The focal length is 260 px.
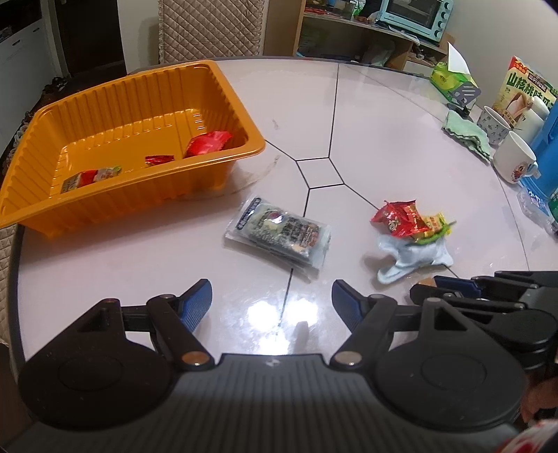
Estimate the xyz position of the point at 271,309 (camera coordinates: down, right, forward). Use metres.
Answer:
(0.072, -0.001, 0.201)

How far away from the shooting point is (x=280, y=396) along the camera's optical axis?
1.87 inches

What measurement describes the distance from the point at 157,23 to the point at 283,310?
1363 millimetres

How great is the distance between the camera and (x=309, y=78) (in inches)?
17.90

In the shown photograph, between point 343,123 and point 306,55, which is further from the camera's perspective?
point 306,55

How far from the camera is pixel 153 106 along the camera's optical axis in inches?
12.33

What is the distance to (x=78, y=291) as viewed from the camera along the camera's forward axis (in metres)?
0.183

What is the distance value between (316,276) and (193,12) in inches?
42.94

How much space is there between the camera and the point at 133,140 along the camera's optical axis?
29.5 centimetres

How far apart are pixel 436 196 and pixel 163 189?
335 millimetres

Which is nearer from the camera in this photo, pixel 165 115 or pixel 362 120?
pixel 165 115

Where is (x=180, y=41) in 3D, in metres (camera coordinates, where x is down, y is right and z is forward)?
(-0.737, -0.378, 0.841)

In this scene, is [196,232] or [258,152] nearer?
[258,152]

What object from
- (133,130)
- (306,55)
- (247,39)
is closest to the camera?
(133,130)

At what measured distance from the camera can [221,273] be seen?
21.4 cm

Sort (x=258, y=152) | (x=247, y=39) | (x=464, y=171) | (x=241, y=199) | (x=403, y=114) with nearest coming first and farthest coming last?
(x=258, y=152)
(x=241, y=199)
(x=464, y=171)
(x=403, y=114)
(x=247, y=39)

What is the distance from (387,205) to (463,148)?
1.079ft

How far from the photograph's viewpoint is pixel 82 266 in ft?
0.645

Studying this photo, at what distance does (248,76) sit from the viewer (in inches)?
16.86

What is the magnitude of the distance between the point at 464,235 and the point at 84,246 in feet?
1.450

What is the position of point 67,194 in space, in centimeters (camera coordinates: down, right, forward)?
(-2.1, -16.5, 16.1)

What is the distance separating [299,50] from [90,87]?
2.051 m

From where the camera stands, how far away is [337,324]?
19.9cm
